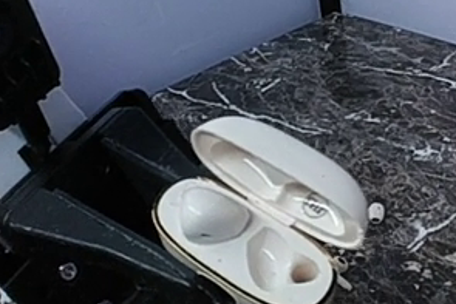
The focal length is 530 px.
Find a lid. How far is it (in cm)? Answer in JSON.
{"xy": [282, 175], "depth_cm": 13.6}
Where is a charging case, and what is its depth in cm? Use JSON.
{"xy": [251, 229], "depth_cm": 13.5}
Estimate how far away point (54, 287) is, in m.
0.173
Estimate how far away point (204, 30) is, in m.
0.864
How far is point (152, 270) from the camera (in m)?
0.140
